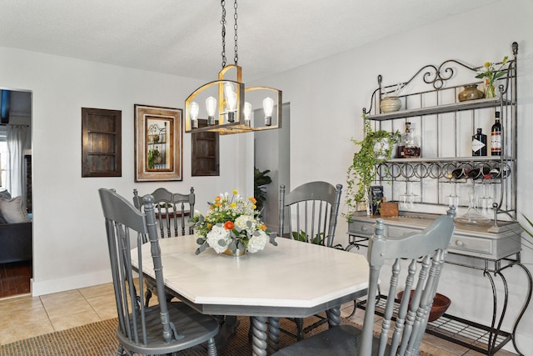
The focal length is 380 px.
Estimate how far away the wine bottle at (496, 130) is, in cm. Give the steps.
Endpoints: (496, 111), (496, 155)
Real size ~ 29.6 cm
Size in the image = 155 - 111 = 44 px
Distance from the camera = focal length * real size / size in the image = 380 * 29.6 / 44 = 255.6 cm
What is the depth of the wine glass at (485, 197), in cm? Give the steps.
Endpoints: (489, 179), (488, 218)
Real size ~ 27.9 cm
Size in the image = sqrt((489 - 488)**2 + (218 - 179)**2) = 39 px
Distance from the camera = focal length * real size / size in the image = 380 * 27.9 / 39 = 271.8 cm
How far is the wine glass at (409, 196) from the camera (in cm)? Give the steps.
Endpoints: (414, 181), (404, 208)
Real size ~ 24.7 cm
Size in the image = sqrt((414 - 404)**2 + (208 - 181)**2) = 29 px
Distance from the camera = focal length * real size / size in the image = 380 * 24.7 / 29 = 323.7 cm
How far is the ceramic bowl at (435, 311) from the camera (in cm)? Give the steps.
Endpoints: (400, 291), (441, 316)
Real size ~ 34.2 cm
Size in the image = sqrt((441 - 400)**2 + (316 - 291)**2) = 48 px
Distance from the camera = focal length * real size / size in the image = 380 * 34.2 / 48 = 270.8 cm
